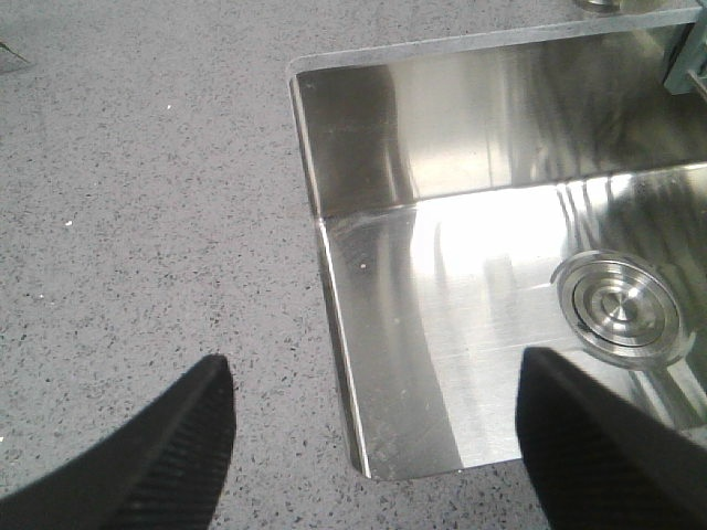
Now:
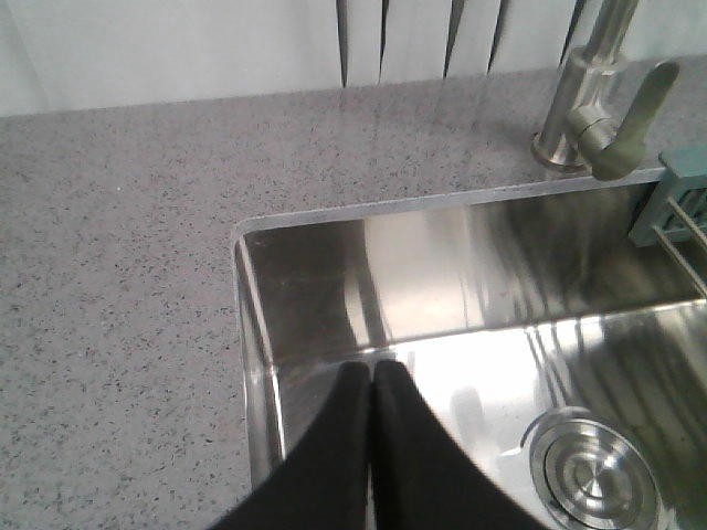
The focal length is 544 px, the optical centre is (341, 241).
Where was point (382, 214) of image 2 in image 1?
[425, 55]
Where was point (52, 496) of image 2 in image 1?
[156, 255]
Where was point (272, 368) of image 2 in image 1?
[320, 219]
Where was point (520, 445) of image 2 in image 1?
[550, 281]
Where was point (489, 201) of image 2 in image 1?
[528, 41]
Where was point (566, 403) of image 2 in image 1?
[593, 247]
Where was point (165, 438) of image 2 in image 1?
[244, 217]
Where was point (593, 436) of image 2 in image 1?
[619, 273]
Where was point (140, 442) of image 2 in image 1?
[224, 219]
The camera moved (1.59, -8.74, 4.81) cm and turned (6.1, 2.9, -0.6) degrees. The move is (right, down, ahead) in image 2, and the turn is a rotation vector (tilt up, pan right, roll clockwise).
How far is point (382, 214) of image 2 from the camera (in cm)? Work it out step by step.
In image 1: (425, 55)
Lens distortion: small
With the camera's turn undone = (425, 55) rotated by (-6.1, -2.9, 0.6) degrees = (396, 119)
Parallax in y = 119 - 214 = -95 px
Pixels from centre = 119 - 241 = -122 px
Depth = (focal length * move down - pixels from centre * move ahead) / parallax = (544 * (-8.74) - (-122) * 4.81) / (-95) = (-4754.56 - (-586.82)) / (-95) = -4167.74 / (-95) = 43.9 cm
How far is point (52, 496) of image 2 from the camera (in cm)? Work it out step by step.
In image 1: (156, 255)
Lens distortion: small
With the camera's turn undone = (156, 255) rotated by (-6.1, -2.9, 0.6) degrees = (123, 312)
Parallax in y = 312 - 496 = -184 px
Pixels from centre = 312 - 241 = 71 px
Depth = (focal length * move down - pixels from centre * move ahead) / parallax = (544 * (-8.74) - 71 * 4.81) / (-184) = (-4754.56 - 341.51) / (-184) = -5096.07 / (-184) = 27.7 cm
